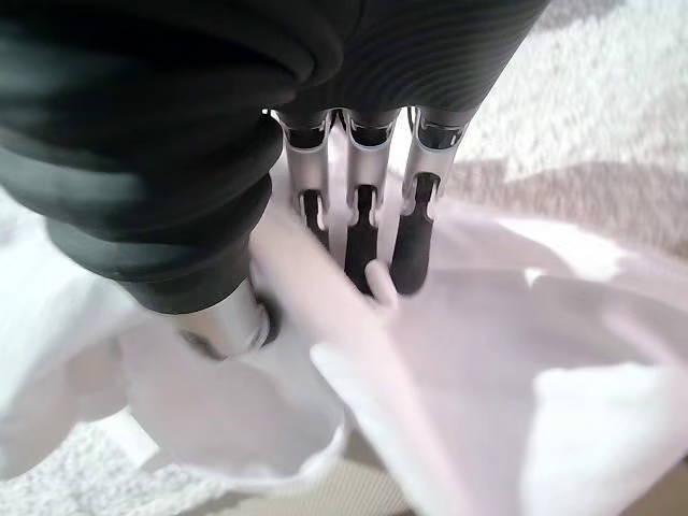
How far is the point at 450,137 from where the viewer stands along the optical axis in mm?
110

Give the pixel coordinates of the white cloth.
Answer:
(538, 356)

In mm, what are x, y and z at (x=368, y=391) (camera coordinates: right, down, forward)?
(15, 43, 125)

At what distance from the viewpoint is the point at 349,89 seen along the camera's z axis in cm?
8.5

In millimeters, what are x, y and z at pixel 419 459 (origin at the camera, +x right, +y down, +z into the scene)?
(36, 72, 132)

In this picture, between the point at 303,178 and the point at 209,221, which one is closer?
the point at 209,221

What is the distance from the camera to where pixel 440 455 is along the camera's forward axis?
13.9cm

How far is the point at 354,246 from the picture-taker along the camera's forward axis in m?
0.152

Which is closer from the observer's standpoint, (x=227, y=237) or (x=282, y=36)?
(x=282, y=36)

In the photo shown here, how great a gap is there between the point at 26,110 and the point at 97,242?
0.093ft

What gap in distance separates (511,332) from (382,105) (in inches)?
6.53

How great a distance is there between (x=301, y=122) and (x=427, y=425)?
0.125m

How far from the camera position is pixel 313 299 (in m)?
0.121

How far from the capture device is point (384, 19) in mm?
65

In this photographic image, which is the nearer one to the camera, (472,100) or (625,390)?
(472,100)

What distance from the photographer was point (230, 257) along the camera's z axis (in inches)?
2.86

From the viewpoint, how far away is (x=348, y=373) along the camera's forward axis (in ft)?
0.405

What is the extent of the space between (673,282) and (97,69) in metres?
0.271
